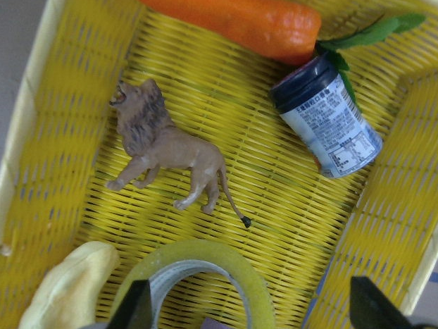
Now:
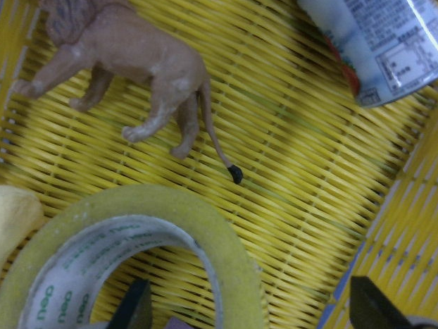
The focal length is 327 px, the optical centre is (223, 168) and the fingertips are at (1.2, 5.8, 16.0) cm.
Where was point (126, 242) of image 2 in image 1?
[179, 273]
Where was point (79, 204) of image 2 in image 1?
[153, 254]
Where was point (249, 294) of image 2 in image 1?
[265, 304]
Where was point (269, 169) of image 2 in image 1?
[266, 212]
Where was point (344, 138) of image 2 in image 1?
[315, 188]
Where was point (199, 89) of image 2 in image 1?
[219, 169]
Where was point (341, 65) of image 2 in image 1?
[309, 151]
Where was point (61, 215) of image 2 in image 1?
[142, 262]
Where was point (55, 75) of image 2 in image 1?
[132, 174]
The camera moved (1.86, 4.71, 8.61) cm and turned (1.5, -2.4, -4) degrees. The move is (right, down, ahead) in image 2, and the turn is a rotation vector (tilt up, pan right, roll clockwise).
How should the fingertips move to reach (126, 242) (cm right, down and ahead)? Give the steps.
Same point in image 1: (179, 273)
Lens distortion: small
Corrected for the turn = (179, 273) rotated by (-1.5, 2.4, 4) degrees = (185, 279)
Disparity in x = 185 - 126 = 59 px
Pixels from centre = 185 - 223 = -38 px
Depth = (focal length * move right - pixels from centre * move ahead) / disparity = (327 * 1.86 - (-38) * 8.61) / 59 = (608.22 - (-327.18)) / 59 = 935.4 / 59 = 15.9 cm
Right of the camera = (x - centre x) * depth / focal length = (126 - 223) * 15.9 / 327 = -4.7 cm
Down from the camera = (y - centre y) * depth / focal length = (242 - 168) * 15.9 / 327 = 3.6 cm
Offset = (right, down, depth) - fingertips = (-4.7, 3.6, 15.9) - (1.2, 5.8, 16.0) = (-5.9, -2.2, -0.1) cm
Between the fingers? no
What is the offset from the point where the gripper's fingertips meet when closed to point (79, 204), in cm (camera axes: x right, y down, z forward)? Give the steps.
Same point in image 1: (153, 254)
Lens distortion: small
Corrected for the turn = (153, 254) rotated by (-1.5, 2.4, 4) degrees = (161, 258)
Disparity in x = 161 - 79 = 82 px
Pixels from centre = 161 - 223 = -62 px
Depth = (focal length * move right - pixels from centre * move ahead) / disparity = (327 * 1.86 - (-62) * 8.61) / 82 = (608.22 - (-533.82)) / 82 = 1142.04 / 82 = 13.9 cm
Right of the camera = (x - centre x) * depth / focal length = (79 - 223) * 13.9 / 327 = -6.1 cm
Down from the camera = (y - centre y) * depth / focal length = (204 - 168) * 13.9 / 327 = 1.5 cm
Offset = (right, down, depth) - fingertips = (-6.1, 1.5, 13.9) - (1.2, 5.8, 16.0) = (-7.3, -4.3, -2.1) cm
Between the fingers? no
